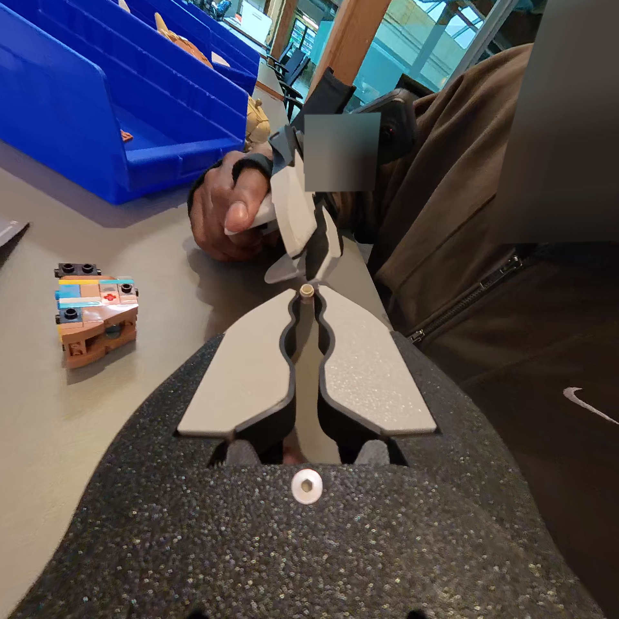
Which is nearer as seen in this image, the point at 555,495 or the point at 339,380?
the point at 339,380

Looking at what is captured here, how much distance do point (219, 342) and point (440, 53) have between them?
5373 mm

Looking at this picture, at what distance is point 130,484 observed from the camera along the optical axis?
0.054 meters

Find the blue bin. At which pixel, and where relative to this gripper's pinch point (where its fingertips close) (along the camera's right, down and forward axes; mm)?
[100,100], offset (-139, -130, 29)

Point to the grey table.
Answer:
(140,395)

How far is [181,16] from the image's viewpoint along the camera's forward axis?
57.0 centimetres

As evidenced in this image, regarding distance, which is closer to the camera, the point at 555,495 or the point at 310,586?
the point at 310,586

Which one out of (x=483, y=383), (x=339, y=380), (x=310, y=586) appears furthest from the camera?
(x=483, y=383)

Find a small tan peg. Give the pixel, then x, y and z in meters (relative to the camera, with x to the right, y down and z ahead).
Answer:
(307, 290), at (-0.001, -0.009, 0.127)

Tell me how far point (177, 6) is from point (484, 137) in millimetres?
738

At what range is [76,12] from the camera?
12.33 inches

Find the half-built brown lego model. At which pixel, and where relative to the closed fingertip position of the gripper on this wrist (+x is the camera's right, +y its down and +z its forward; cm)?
[95,313], offset (-10.8, 1.1, -1.2)

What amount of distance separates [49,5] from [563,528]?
2.335ft

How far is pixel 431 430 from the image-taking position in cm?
6.4

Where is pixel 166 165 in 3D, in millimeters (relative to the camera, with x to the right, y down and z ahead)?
(-131, -132, 239)

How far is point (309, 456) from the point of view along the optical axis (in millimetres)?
169

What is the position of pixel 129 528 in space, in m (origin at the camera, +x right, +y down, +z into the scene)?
(-0.031, 0.038, 0.045)

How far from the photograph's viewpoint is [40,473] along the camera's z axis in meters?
0.111

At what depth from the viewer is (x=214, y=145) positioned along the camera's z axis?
303 millimetres

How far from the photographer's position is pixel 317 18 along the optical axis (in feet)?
14.975

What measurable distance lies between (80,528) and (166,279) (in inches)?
7.36
